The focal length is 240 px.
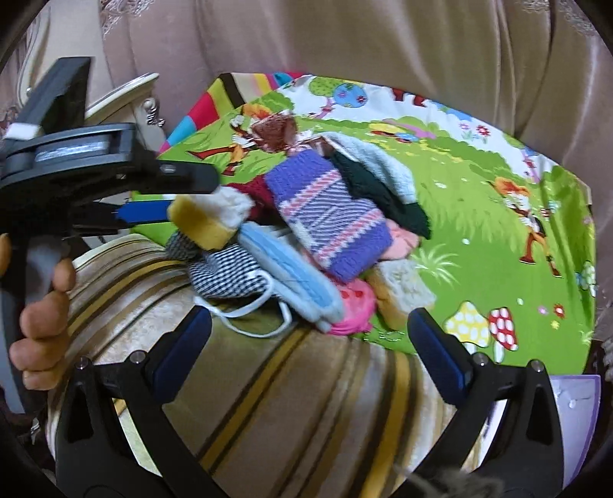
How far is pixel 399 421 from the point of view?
0.338 feet

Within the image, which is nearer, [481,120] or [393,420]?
[393,420]

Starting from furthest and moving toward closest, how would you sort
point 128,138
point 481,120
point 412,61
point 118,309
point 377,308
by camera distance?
point 481,120
point 412,61
point 377,308
point 118,309
point 128,138

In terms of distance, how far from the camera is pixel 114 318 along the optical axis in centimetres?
13.0

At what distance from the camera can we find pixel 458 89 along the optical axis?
43.7 cm

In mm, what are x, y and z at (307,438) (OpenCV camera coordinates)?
(-1, 109, 94)

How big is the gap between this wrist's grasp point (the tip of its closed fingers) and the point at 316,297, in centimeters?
2.1

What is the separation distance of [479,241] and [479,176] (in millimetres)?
204

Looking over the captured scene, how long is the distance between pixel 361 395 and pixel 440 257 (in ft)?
0.668

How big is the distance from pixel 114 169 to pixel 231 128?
437 mm

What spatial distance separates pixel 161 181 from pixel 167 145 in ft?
1.111

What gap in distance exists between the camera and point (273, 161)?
398 millimetres

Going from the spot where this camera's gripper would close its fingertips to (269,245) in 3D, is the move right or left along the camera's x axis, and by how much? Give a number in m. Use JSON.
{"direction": "left", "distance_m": 0.029}

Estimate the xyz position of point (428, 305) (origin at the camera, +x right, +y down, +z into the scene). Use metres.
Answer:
(0.110, 0.062, 0.192)

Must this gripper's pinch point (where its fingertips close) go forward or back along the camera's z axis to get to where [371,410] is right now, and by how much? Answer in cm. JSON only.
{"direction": "back", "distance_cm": 1.9}

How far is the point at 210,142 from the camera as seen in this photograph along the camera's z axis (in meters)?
0.410

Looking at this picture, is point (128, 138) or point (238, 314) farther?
point (238, 314)

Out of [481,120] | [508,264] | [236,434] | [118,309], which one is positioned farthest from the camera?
[481,120]

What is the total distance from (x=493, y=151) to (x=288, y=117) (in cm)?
56.1

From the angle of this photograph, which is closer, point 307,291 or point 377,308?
point 307,291

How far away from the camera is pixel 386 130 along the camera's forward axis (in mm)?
494

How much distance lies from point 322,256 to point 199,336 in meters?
0.129

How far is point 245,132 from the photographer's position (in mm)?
466

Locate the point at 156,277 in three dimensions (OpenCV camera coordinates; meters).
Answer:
(-0.140, 0.036, 0.179)

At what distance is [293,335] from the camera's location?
0.543 ft

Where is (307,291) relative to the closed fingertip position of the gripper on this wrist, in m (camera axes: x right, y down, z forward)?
(-0.003, -0.002, 0.021)

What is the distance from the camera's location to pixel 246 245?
0.169m
